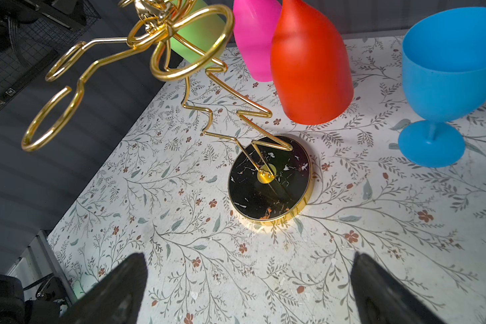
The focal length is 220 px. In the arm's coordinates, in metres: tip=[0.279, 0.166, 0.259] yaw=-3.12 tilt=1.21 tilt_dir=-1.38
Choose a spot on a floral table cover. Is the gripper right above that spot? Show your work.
Floral table cover: pixel (484, 255)
Spot straight below the gripper: (331, 313)
Offset right in the picture ~ 0.170 m
Offset up in the picture ~ 0.040 m
Picture right, in the arm's axes = (cos(yaw), sin(yaw)) = (cos(-3.12), sin(-3.12)) = (-1.000, -0.022)
Picture up, in the arm's axes = (-sin(yaw), cos(yaw)) = (0.022, -1.000)
Move = offset right * picture right + offset up * picture up = 0.170 * (-1.000, -0.022) + 0.040 * (0.022, -1.000) = (-0.169, -0.044) m
Goal = tip + move = (0.279, 0.166) + (-0.169, -0.044) = (0.110, 0.122) m
Length of the move = sqrt((-0.169)**2 + (-0.044)**2) = 0.175 m
Lined up (within 0.02 m)? 0.175 >= 0.02, so no
